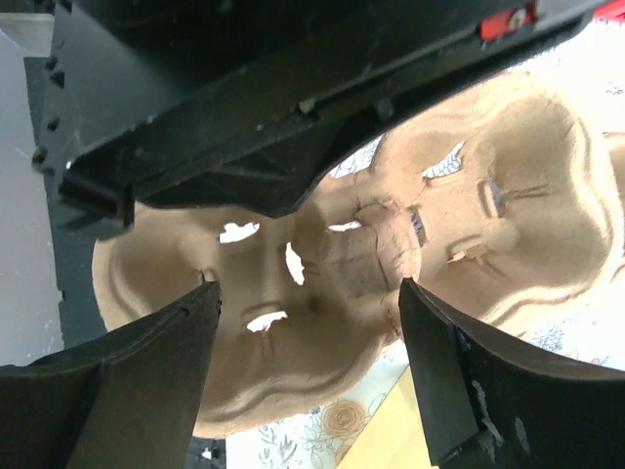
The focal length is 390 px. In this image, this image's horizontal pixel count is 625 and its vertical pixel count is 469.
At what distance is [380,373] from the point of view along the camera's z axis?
345 mm

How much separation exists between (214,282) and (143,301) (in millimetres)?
30

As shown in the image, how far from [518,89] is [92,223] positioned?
0.157 metres

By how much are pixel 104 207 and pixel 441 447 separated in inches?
3.85

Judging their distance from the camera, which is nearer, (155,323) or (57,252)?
(155,323)

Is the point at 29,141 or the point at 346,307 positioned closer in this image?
the point at 346,307

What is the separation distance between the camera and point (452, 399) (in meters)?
0.092

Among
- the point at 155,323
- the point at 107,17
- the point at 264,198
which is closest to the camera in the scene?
the point at 107,17

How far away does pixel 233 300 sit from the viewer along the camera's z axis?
7.31 inches

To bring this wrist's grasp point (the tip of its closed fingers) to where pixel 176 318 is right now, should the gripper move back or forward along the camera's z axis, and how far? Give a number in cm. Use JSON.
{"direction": "back", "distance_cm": 4.9}

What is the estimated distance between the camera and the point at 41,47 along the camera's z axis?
0.915 feet

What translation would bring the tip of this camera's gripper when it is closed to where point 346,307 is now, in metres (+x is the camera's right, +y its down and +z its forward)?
(0.015, 0.009, 0.007)

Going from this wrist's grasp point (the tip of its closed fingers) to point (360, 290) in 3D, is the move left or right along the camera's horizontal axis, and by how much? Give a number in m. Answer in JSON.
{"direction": "right", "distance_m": 0.020}

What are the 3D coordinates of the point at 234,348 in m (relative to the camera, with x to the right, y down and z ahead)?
(-0.037, 0.052, 0.180)

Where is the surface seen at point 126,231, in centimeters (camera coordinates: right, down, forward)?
(-3.5, -0.1, 7.2)

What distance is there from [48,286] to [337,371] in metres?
0.274

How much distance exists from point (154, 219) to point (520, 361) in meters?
0.125

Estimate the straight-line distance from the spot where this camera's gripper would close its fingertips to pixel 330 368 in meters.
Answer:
0.037

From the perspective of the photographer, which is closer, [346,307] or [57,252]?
[346,307]

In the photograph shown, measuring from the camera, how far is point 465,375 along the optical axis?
84 millimetres

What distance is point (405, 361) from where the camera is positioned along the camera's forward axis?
344mm

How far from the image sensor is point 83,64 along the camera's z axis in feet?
0.205

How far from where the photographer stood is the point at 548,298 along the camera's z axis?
162 mm

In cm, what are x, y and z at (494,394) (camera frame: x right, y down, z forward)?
(3.4, 2.9, 7.1)

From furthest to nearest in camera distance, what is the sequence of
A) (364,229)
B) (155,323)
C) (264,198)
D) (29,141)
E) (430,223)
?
(29,141), (430,223), (364,229), (264,198), (155,323)

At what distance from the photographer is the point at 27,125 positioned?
0.288 meters
